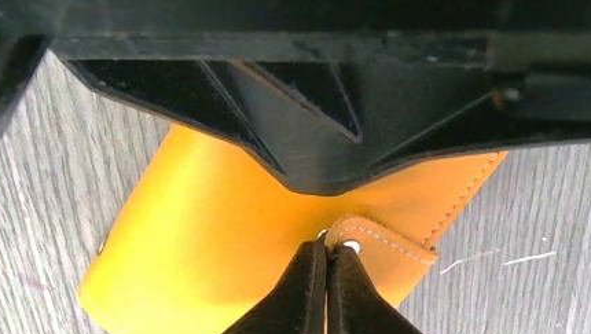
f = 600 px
**Ranking pixel (345, 110) and pixel (57, 301) by distance from the camera, which comes out farther?**
pixel (57, 301)

**What depth would a depth sensor at the camera report for pixel (275, 76), in centimetres? Roughly is fine.**
7 centimetres

**Give me the range from the camera to pixel (153, 315). Answer in centimetres. Roughly is fine.**
15 centimetres

**Along the camera's optical axis, how much farther is pixel (580, 235) than pixel (338, 208), in centimetres? Roughly is fine.**
4 centimetres

**Please compute the straight-line distance between pixel (345, 110) and pixel (275, 76). Answer in centimetres. Roughly is fine.**
2 centimetres

**Camera-to-pixel (84, 184) range, in centimetres? Roughly is fine.**
16 centimetres

